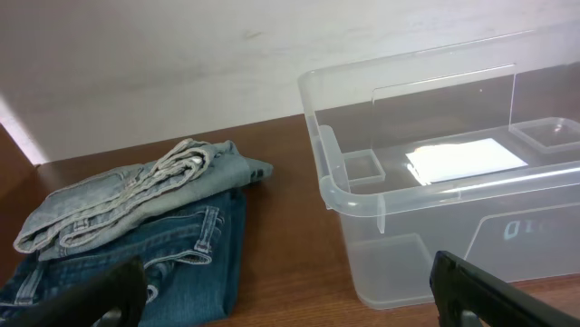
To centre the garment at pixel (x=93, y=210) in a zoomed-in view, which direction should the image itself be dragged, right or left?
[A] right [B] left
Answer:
[A]
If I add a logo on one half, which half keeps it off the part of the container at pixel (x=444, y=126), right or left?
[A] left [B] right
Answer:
[A]
